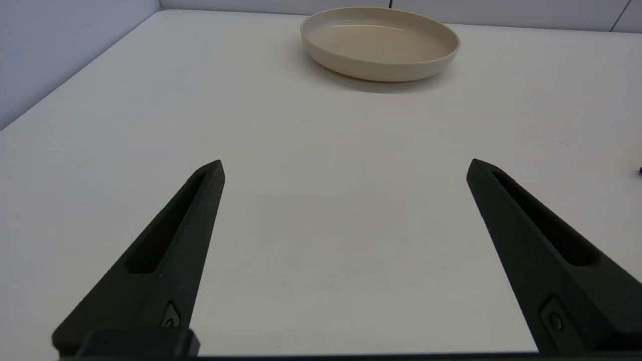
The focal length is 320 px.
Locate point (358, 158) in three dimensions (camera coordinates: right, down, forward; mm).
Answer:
(28, -23, 285)

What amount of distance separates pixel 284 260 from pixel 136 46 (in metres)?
0.417

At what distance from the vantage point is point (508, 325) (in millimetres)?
180

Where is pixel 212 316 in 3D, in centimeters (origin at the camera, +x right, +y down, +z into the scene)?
(-6.2, 7.2, 17.7)

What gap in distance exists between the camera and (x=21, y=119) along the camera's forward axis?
30.7 centimetres

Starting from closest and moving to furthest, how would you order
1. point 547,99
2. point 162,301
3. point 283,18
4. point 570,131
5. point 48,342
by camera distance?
point 162,301
point 48,342
point 570,131
point 547,99
point 283,18

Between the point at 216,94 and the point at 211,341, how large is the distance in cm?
27.1

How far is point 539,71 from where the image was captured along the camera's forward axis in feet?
1.459

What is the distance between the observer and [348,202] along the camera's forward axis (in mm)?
245

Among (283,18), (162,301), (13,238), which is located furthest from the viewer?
(283,18)

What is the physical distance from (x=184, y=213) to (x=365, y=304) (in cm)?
12.7

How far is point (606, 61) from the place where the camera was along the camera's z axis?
19.01 inches

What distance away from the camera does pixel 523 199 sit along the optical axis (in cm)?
9.4

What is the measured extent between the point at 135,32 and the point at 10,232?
38.9cm

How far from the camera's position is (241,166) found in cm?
27.0

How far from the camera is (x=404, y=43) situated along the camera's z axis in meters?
0.475

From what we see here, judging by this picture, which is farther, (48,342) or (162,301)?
(48,342)

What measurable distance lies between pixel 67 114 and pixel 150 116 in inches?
3.22

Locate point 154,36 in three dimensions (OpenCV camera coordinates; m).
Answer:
(-0.255, -0.220, 0.477)

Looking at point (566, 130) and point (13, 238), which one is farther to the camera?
point (566, 130)

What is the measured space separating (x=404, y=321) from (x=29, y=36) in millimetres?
435

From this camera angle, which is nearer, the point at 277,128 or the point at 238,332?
the point at 238,332

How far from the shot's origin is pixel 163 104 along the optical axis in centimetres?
33.8
